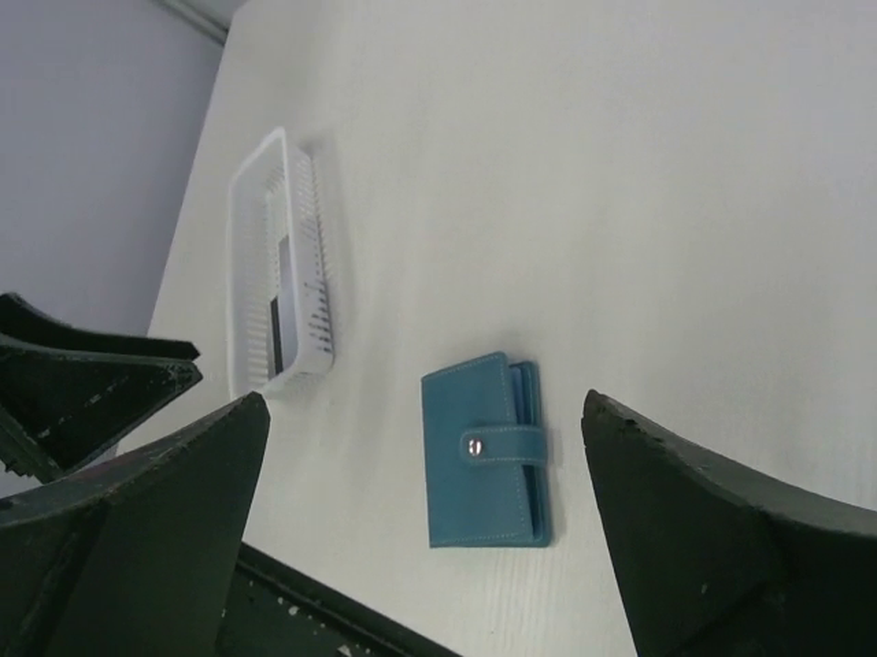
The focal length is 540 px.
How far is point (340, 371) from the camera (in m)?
0.436
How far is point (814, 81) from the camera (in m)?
0.255
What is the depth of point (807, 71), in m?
0.258
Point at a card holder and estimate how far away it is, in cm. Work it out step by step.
Location: (487, 468)
Endpoints: (480, 357), (490, 547)
Span in the image = √((490 - 480)² + (547 - 357)²) = 190 px
Actual span ≈ 10.6 cm
Depth = focal length · actual span / span in the image = 540 · 10.6 / 190 = 30.1 cm
